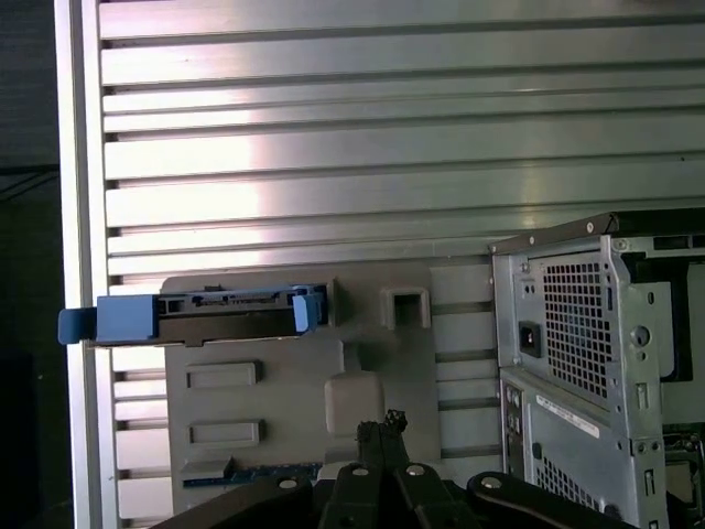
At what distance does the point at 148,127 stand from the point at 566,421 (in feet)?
1.238

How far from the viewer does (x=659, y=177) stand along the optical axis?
0.371 meters

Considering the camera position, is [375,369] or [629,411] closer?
[629,411]

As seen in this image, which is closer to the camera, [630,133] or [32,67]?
[630,133]

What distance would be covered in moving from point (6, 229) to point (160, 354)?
115.9 centimetres

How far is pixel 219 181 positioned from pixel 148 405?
0.634 feet

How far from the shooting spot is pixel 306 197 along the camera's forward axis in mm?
364

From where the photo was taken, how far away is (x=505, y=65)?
37.0 centimetres

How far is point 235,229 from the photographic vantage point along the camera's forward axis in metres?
0.362

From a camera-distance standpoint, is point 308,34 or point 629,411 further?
point 308,34

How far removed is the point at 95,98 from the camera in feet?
1.186

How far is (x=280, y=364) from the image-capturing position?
0.352m

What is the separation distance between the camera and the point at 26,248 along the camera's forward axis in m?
1.181

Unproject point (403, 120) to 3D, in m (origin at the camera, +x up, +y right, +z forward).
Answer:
(0.125, 0.043, 0.367)

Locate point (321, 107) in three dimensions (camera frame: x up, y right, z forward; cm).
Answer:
(13.6, -2.7, 36.6)

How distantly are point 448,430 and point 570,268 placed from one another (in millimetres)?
173

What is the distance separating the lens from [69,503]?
1.154 meters
